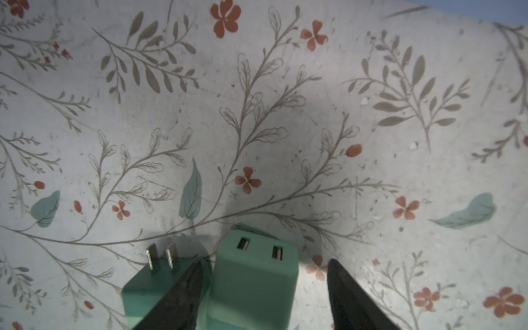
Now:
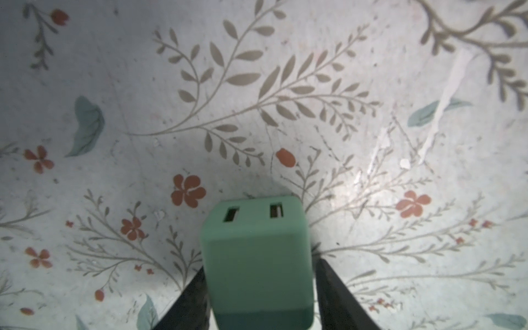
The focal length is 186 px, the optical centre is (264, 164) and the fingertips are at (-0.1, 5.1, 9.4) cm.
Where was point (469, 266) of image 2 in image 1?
out of view
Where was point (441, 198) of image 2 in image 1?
out of view
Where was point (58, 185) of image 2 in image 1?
[401, 235]
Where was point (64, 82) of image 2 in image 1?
[486, 178]
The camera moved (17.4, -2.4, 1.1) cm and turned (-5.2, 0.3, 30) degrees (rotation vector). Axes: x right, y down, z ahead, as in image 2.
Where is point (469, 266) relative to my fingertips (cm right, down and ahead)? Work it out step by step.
Same point in image 1: out of view, so can't triangulate
Depth ≈ 9.4 cm
Right of the camera ≈ 10.5 cm
Down from the camera ≈ 4.9 cm
From the fingertips = (right, down, depth) - fingertips = (10.5, 4.9, 9.4) - (-0.1, 5.1, 9.4) = (10.6, -0.2, 0.0) cm
Between the fingers? no
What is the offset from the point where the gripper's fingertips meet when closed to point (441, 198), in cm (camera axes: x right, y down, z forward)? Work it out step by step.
Same point in image 1: out of view, so can't triangulate
Depth ≈ 8.5 cm
Right of the camera ≈ 8.1 cm
Down from the camera ≈ 1.4 cm
From the fingertips = (right, down, depth) - fingertips = (8.1, 1.4, 8.5) - (-0.1, 5.1, 9.4) = (8.2, -3.7, -0.9) cm
Between the fingers? no
